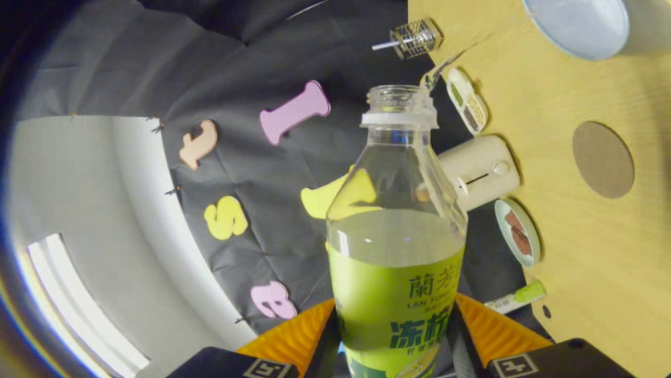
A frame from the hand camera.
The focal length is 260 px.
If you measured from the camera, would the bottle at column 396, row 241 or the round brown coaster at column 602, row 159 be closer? The bottle.
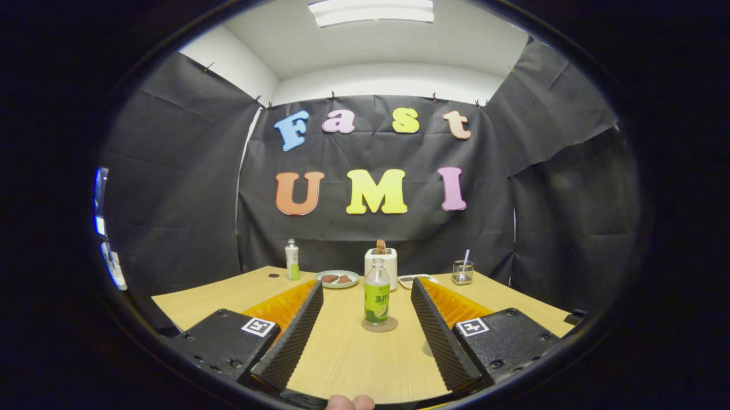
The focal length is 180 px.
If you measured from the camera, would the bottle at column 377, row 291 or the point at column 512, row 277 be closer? The bottle at column 377, row 291.
